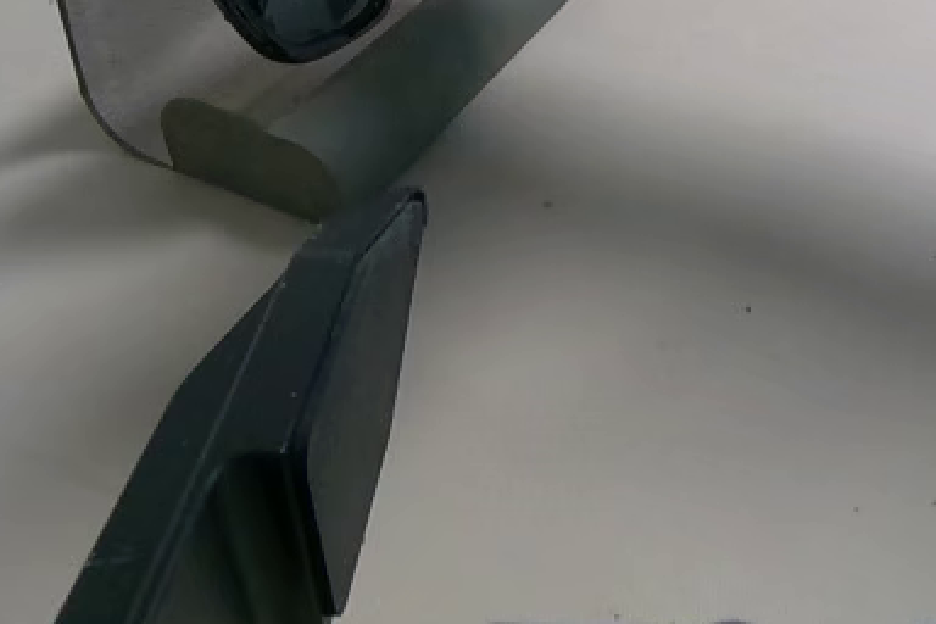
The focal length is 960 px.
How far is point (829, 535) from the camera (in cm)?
20.3
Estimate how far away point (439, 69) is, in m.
0.287
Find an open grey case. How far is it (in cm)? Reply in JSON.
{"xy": [359, 76], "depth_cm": 26.9}
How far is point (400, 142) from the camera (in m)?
0.273
